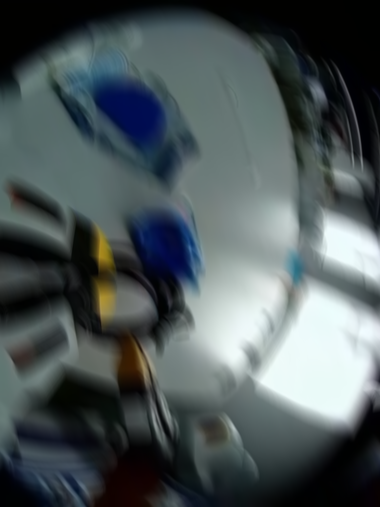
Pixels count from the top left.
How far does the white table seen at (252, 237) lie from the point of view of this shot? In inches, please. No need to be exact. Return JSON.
{"result_in": 18}

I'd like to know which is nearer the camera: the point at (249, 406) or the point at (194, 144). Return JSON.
{"result": "point at (194, 144)"}

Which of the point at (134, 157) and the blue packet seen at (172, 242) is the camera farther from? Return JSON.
{"result": "blue packet seen at (172, 242)"}

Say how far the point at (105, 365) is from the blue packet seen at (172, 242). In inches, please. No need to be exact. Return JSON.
{"result_in": 10}

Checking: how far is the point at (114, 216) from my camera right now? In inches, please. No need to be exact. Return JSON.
{"result_in": 7}

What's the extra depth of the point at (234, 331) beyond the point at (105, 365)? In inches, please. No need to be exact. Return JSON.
{"result_in": 16}

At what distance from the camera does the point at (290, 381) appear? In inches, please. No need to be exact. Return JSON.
{"result_in": 53}

